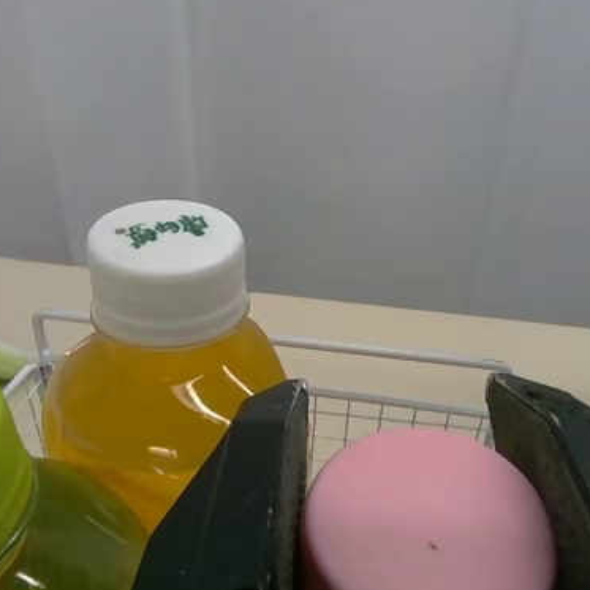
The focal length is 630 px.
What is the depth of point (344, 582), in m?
0.067
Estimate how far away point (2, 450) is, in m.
0.080
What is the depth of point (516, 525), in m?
0.073
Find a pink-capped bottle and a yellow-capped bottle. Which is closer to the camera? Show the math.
Pink-capped bottle: at (429, 541), depth ≈ 7.1 cm
Yellow-capped bottle: at (144, 397), depth ≈ 12.6 cm
Depths: 7.1 < 12.6
Closer to the camera: pink-capped bottle
